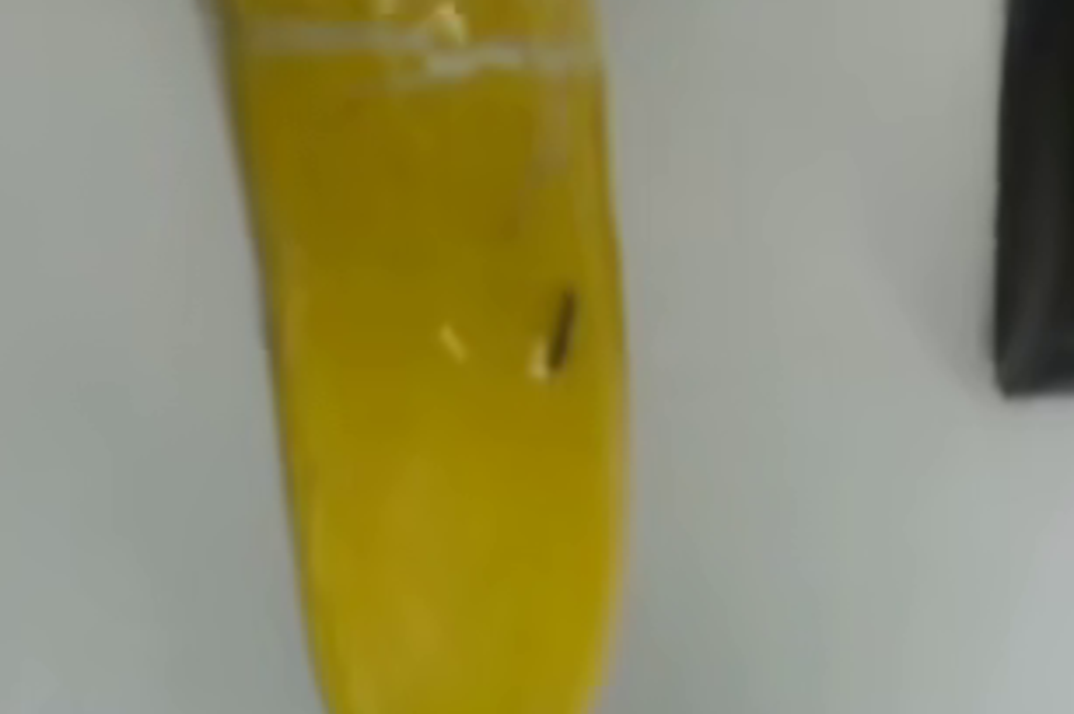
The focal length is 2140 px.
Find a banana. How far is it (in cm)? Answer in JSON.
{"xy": [446, 386], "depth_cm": 34.2}
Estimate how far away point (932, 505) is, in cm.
35.6
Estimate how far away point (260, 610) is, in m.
0.366
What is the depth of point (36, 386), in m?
0.363
